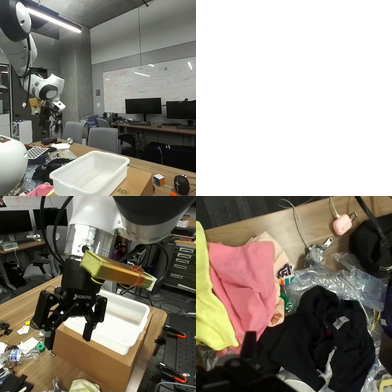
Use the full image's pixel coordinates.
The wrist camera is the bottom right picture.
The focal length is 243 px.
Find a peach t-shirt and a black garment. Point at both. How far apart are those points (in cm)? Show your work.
Peach t-shirt: at (278, 252), depth ~ 65.4 cm
Black garment: at (312, 335), depth ~ 63.8 cm
Gap across the image ~ 24.1 cm
Depth gap = 65.4 - 63.8 = 1.6 cm
Distance = sqrt(gap across the image**2 + depth gap**2) = sqrt(24.1**2 + 1.6**2) = 24.2 cm
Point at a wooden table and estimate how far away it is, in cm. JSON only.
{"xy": [285, 223], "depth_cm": 72.6}
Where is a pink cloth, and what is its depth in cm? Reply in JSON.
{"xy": [246, 282], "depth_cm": 57.3}
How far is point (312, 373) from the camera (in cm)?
65.4
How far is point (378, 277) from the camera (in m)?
0.778
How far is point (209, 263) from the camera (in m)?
0.582
